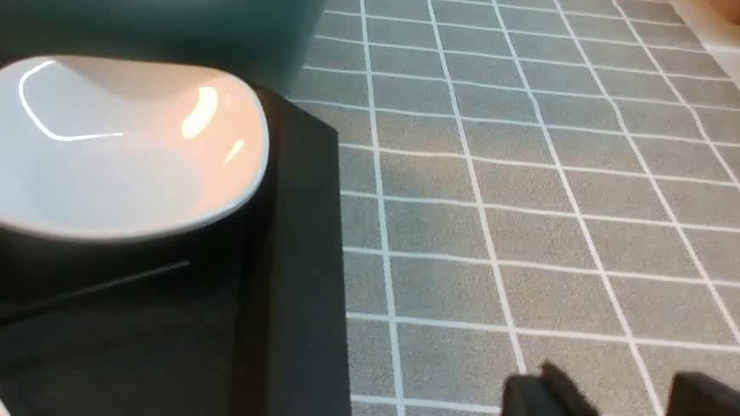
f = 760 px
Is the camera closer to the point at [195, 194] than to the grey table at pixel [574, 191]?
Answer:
Yes
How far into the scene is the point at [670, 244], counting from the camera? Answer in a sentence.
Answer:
The depth is 391 mm.
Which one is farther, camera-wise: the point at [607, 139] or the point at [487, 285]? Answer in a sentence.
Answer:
It would be the point at [607, 139].
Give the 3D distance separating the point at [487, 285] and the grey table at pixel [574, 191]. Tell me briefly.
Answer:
Somewhere around 99 mm.
